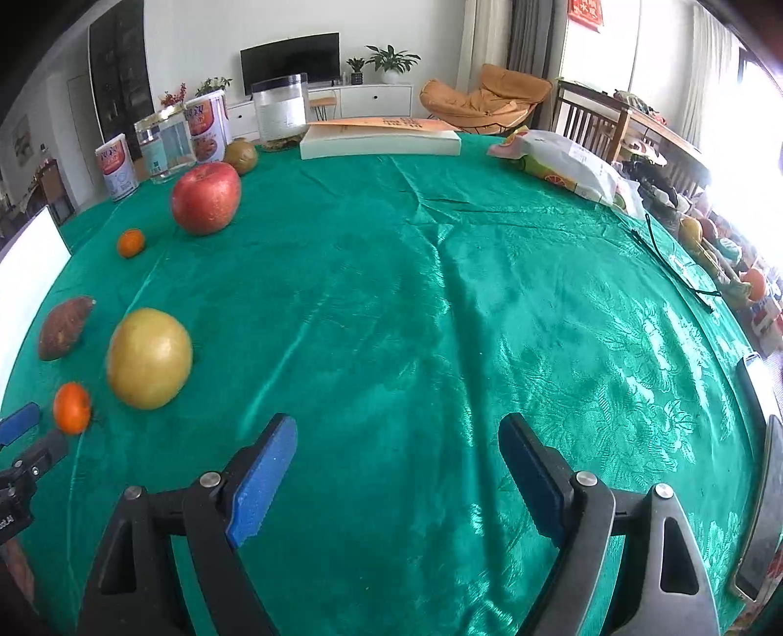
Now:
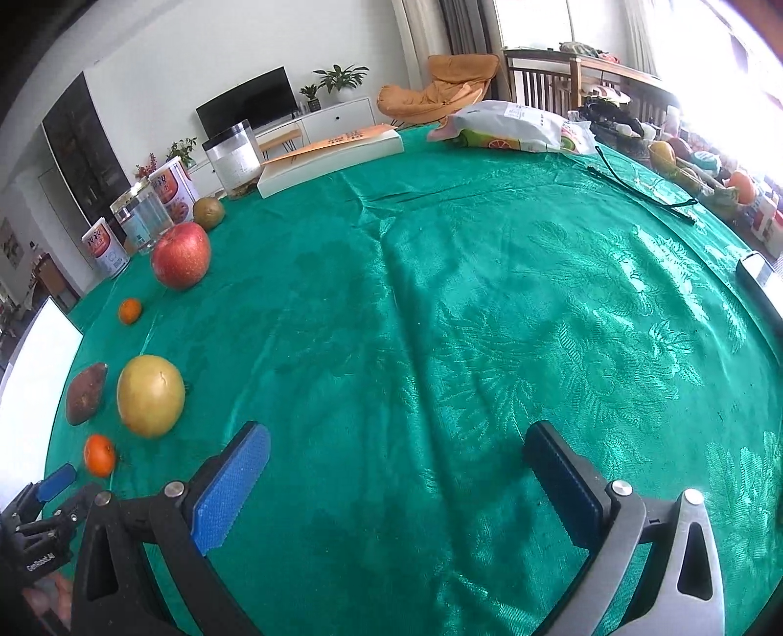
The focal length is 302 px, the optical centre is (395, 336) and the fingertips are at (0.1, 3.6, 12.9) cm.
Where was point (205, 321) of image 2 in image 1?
[223, 279]
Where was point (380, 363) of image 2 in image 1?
[435, 385]
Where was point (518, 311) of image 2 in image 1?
[567, 362]
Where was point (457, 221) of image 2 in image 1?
[515, 250]
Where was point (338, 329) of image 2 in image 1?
[387, 334]
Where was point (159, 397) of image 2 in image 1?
[163, 363]
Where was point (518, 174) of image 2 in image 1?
[571, 217]
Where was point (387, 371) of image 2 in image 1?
[442, 395]
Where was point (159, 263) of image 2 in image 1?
[182, 199]
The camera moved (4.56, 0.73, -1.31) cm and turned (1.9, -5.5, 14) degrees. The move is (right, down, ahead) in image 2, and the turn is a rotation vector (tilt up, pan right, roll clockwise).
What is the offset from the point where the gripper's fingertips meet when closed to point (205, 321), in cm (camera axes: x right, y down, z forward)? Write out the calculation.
In image 1: (223, 279)
Lens distortion: too large to triangulate
Depth ≈ 20.9 cm
Right of the camera ≈ -15.4 cm
Down from the camera ≈ -1.2 cm
Offset = (right, down, depth) - fingertips = (-15.4, -1.2, 20.9) - (0.1, 3.6, 12.9) = (-15.5, -4.8, 8.0) cm
Would the fingertips close on that exact spot? no
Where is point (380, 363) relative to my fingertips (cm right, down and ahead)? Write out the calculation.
In image 1: (435, 385)
Lens distortion: small
With the camera's turn undone = (435, 385) rotated by (-1.9, 5.5, -14) degrees = (477, 381)
Parallax in x = 477 - 380 = 97 px
Pixels from centre = 477 - 395 = 82 px
Depth = (focal length · move right - pixels from centre · move ahead) / parallax = (302 · 4.56 - 82 · (-1.31)) / 97 = (1377.12 - (-107.42)) / 97 = 1484.54 / 97 = 15.3 cm
Right of the camera = (x - centre x) · depth / focal length = (380 - 395) · 15.3 / 302 = -0.8 cm
Down from the camera = (y - centre y) · depth / focal length = (363 - 336) · 15.3 / 302 = 1.4 cm
Offset = (right, down, depth) - fingertips = (-0.8, 1.4, 15.3) - (0.1, 3.6, 12.9) = (-0.9, -2.2, 2.4) cm
Would the fingertips close on that exact spot? no
